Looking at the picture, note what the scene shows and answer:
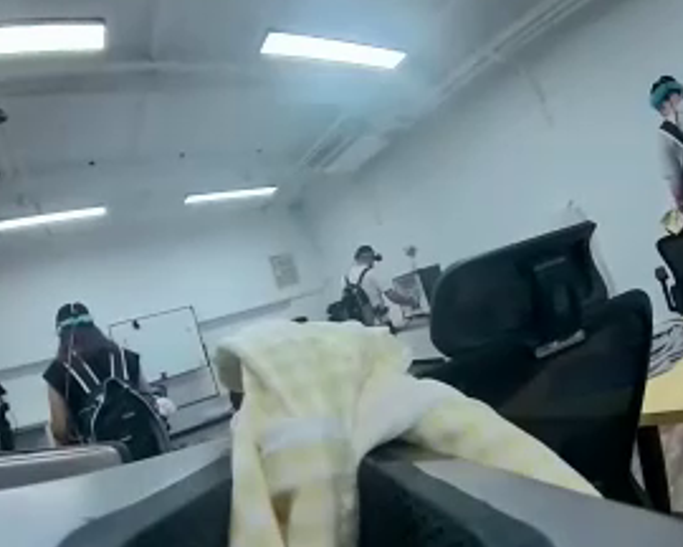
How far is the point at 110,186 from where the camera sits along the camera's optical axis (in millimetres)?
4425

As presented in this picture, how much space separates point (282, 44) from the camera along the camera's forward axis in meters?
2.299

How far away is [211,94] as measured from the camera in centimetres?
363.8

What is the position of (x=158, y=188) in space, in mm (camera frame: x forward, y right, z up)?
(4853, -2526, 1166)

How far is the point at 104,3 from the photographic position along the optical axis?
7.226 feet

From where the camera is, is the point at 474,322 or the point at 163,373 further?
the point at 163,373

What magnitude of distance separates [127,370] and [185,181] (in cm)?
410.9

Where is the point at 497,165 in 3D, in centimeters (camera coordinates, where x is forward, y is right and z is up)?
(377.6, 163.0, 110.7)

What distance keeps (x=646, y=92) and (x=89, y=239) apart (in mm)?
6493

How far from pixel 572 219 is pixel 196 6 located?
3.768 meters

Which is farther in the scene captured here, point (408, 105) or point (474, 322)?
point (408, 105)

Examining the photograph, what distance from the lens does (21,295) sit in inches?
164.93

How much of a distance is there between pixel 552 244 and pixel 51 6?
341.4cm

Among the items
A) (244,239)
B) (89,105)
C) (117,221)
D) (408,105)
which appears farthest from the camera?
(244,239)

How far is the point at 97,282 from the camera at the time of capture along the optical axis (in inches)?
186.12

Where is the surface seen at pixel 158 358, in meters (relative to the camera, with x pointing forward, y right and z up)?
(4.991, -2.570, -1.218)

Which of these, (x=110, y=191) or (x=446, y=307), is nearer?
(x=446, y=307)

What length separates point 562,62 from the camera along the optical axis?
115.67 inches

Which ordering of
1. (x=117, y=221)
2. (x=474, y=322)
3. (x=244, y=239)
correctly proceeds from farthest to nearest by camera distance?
1. (x=244, y=239)
2. (x=117, y=221)
3. (x=474, y=322)

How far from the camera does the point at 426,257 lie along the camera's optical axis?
483.2 cm

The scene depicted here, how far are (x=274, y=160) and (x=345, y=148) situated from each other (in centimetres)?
131.2

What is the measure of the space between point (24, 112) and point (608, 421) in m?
4.400

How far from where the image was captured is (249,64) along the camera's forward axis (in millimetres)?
3429
